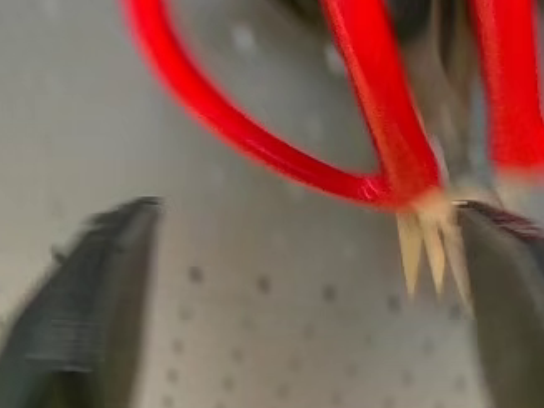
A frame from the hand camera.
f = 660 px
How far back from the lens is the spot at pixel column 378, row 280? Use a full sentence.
In camera coordinates, the spot at pixel column 378, row 280 has a depth of 21.9 centimetres.
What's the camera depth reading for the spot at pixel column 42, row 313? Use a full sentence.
The distance from the camera to the spot at pixel column 42, row 313 comes out to 9.1 centimetres.
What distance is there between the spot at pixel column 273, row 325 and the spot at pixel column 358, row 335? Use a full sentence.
Taking depth into account, the spot at pixel column 273, row 325 and the spot at pixel column 358, row 335 are 3.1 centimetres apart.
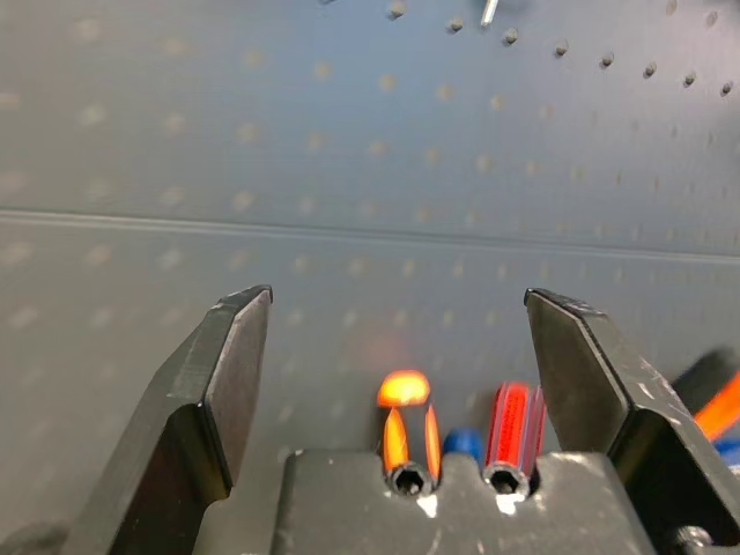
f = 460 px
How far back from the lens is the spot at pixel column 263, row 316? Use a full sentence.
In camera coordinates, the spot at pixel column 263, row 316 has a depth of 11.7 centimetres.
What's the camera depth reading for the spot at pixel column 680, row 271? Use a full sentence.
The distance from the camera to the spot at pixel column 680, row 271 comes out to 26.0 centimetres.
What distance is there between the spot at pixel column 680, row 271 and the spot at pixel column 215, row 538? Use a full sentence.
Taking depth into account, the spot at pixel column 680, row 271 and the spot at pixel column 215, row 538 are 29.2 centimetres apart.
